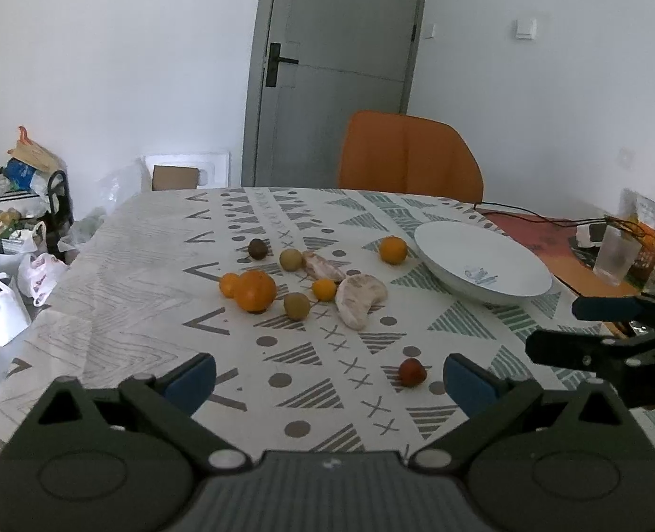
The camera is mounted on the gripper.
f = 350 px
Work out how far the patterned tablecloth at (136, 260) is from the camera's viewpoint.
About 39 centimetres
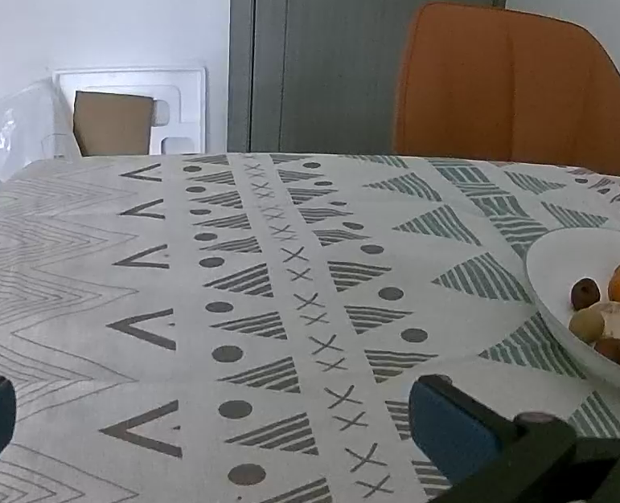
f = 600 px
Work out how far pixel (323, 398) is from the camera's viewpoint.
About 35 centimetres
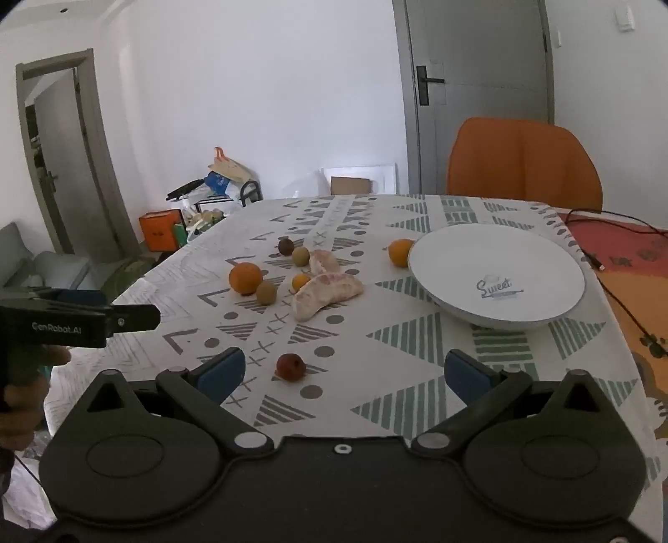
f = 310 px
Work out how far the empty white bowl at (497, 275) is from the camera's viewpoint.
About 35 centimetres
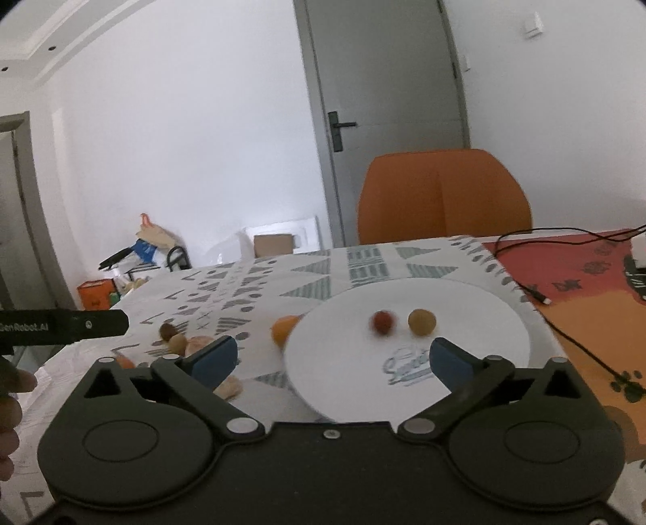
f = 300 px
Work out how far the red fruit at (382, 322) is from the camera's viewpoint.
About 29 centimetres
